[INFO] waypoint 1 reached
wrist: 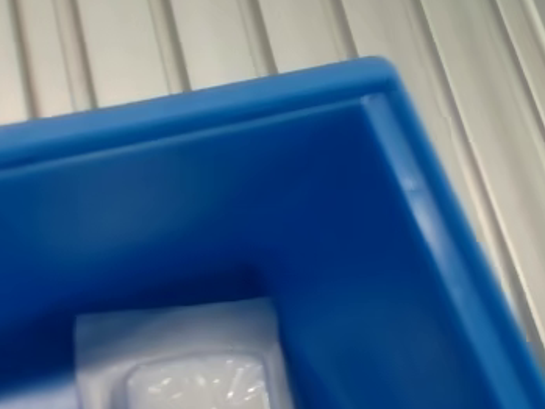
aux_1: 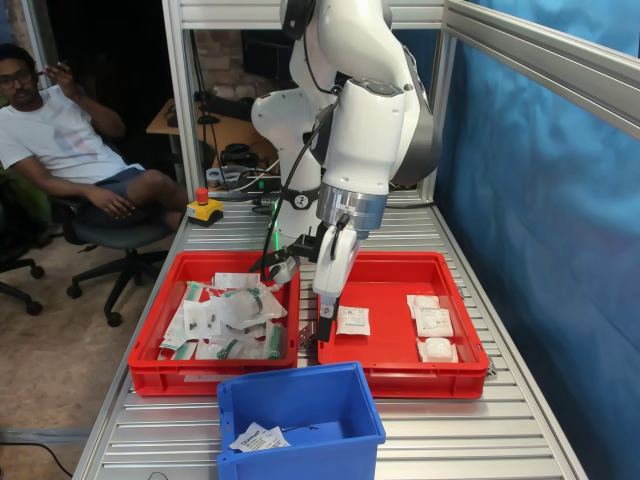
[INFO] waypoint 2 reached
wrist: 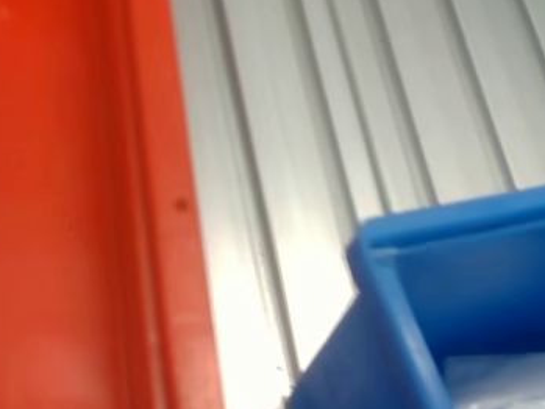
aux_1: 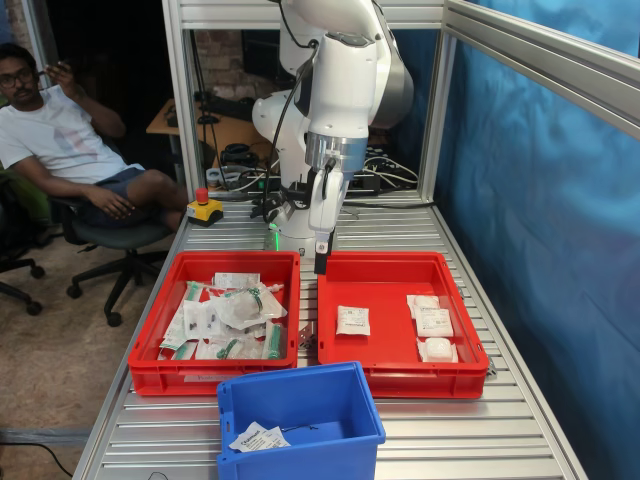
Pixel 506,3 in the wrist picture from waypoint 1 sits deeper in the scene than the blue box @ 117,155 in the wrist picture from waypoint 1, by 23.2 cm.
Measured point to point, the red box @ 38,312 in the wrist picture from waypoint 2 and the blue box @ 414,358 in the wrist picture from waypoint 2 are 16.9 cm apart.
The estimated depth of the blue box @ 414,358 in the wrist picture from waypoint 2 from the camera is 26.2 cm.
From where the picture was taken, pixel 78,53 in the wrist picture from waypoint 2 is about 43.0 cm away.
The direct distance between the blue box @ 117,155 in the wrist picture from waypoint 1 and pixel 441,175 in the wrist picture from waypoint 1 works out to 8.4 cm.
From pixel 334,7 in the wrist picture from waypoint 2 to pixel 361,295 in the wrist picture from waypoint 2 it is 23.8 cm.
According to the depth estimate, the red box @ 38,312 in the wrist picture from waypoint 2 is 36.9 cm from the camera.
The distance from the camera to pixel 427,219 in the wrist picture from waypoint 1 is 25.1 cm.
